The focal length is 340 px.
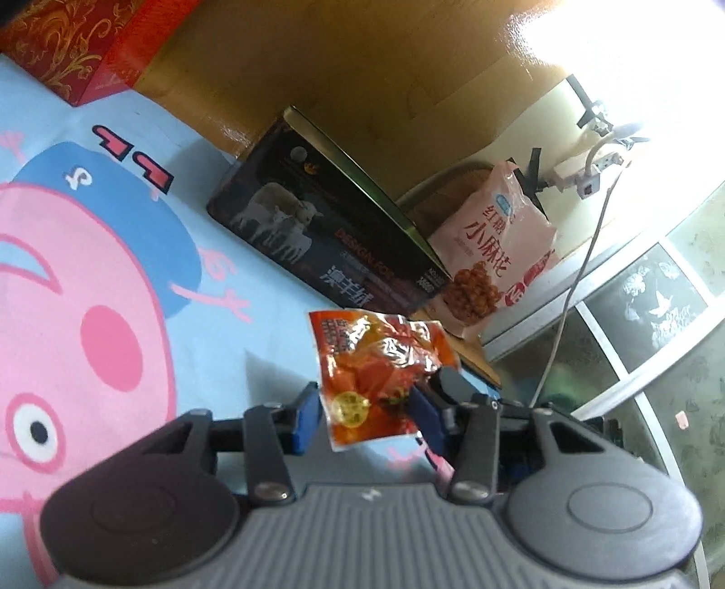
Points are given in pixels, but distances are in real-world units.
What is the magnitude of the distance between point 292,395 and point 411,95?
33.4 cm

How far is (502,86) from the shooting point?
0.32m

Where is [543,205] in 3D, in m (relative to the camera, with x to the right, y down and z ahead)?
(0.309, -0.190, 0.526)

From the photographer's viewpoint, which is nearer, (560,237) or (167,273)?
(167,273)

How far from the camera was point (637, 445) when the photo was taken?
0.45 m

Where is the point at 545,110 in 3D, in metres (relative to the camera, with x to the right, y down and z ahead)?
(0.255, -0.294, 0.380)

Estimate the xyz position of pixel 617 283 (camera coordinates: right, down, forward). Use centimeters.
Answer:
(55.8, -6.4, 61.1)

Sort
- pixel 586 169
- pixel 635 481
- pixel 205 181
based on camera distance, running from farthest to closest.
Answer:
pixel 586 169 → pixel 205 181 → pixel 635 481

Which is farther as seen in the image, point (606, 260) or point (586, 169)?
point (606, 260)

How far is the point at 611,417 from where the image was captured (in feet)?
1.64

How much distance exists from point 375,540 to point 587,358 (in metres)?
0.74

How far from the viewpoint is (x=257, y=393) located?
157 millimetres

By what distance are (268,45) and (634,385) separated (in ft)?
2.50

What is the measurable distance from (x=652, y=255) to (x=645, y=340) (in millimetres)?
202

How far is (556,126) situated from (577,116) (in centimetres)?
4.9

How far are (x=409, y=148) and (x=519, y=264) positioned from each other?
0.24 meters

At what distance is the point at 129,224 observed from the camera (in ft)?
0.46

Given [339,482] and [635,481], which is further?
[339,482]

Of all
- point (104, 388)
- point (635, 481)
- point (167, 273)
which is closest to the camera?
point (635, 481)

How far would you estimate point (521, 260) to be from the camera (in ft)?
1.54

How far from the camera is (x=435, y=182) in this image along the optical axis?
43.7 cm

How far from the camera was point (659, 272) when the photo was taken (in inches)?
21.43

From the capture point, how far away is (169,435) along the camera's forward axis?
0.07 metres
